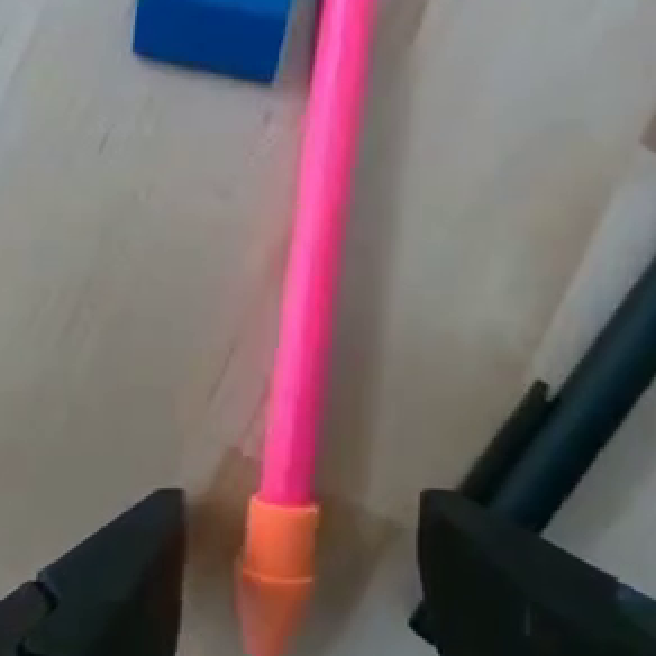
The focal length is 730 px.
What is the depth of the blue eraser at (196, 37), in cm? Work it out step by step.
Physical size ≈ 2.1 cm
Endpoints: (133, 37), (284, 37)
Apparent size = 284 − 133 = 151 px
Distance from the camera = focal length × physical size / apparent size = 730 × 2.1 / 151 = 10.2 cm
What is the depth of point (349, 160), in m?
0.105
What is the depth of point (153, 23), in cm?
10.1
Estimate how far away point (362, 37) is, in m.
0.103
